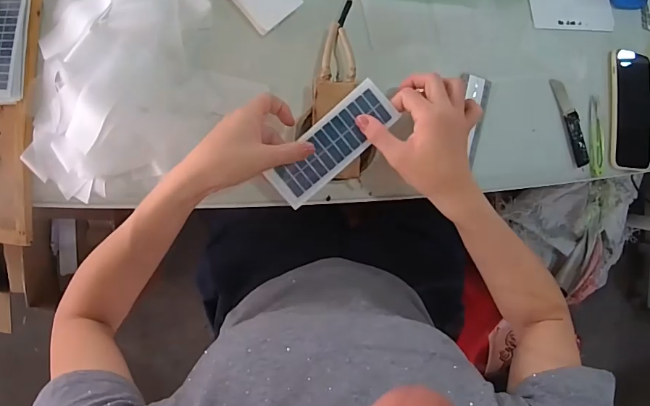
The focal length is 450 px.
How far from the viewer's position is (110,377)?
291mm

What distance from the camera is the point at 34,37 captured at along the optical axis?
439 millimetres

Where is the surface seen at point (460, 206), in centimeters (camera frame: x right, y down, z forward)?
(12.9, 0.6, 41.6)

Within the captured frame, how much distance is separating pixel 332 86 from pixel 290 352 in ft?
0.900

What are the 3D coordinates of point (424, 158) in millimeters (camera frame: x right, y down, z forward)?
(94, -40, 413)

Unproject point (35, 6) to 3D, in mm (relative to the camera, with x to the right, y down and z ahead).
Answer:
(-364, -240, 438)

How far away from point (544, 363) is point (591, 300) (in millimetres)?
1301

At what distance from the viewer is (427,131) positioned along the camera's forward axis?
1.364 feet

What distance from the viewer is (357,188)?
0.500 meters

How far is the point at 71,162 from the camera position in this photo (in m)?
0.425

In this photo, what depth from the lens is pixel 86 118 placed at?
42.3 centimetres

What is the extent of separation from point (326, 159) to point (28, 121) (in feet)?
1.186

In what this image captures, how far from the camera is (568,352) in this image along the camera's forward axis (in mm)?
393

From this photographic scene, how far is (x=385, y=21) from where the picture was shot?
48.9 cm

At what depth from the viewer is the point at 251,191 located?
498mm
